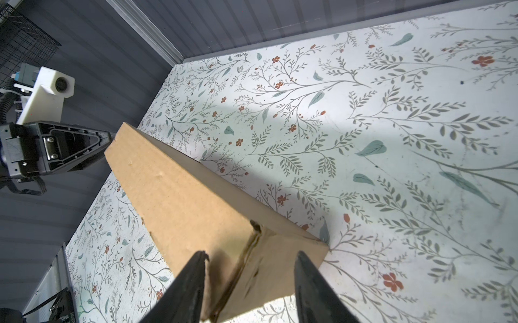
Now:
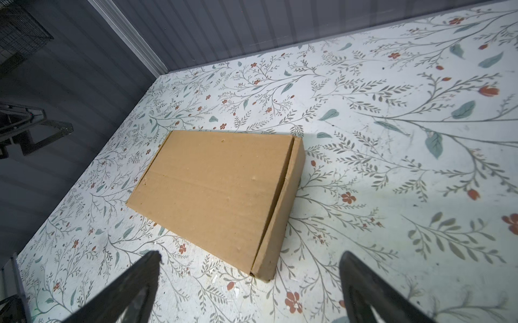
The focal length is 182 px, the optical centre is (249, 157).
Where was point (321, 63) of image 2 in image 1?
[364, 64]
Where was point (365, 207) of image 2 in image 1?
[416, 304]
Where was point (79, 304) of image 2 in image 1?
[111, 314]
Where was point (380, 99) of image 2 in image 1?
[452, 136]
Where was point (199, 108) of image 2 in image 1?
[214, 113]
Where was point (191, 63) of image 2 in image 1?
[206, 50]
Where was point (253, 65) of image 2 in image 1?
[275, 59]
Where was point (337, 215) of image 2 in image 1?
[376, 303]
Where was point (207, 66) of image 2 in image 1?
[222, 56]
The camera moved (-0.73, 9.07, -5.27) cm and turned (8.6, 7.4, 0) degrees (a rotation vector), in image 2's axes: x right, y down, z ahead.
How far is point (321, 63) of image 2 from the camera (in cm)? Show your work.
In image 1: (364, 64)
Lens distortion: small, but non-square pixels can throw off triangulation
Depth by eye ≈ 37.0 cm
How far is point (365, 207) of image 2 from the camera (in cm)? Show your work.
In image 1: (416, 304)
Lens distortion: small, but non-square pixels can throw off triangulation
Depth by eye ≈ 21.0 cm
